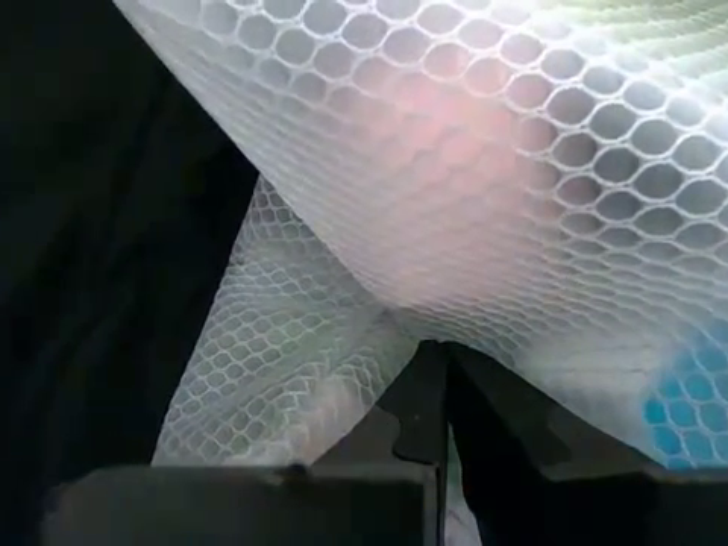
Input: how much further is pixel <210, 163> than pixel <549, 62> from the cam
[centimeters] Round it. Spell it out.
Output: Eight centimetres
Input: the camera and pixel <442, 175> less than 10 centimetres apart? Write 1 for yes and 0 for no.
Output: 1
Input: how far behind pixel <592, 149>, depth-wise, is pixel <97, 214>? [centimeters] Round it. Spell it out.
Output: Seven centimetres
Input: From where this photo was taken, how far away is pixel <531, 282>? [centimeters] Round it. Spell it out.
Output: Eight centimetres
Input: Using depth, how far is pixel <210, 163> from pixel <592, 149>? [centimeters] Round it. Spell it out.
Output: Eleven centimetres
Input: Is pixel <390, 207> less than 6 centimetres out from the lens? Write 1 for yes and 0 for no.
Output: 0
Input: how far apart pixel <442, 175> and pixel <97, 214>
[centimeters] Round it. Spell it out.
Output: Ten centimetres
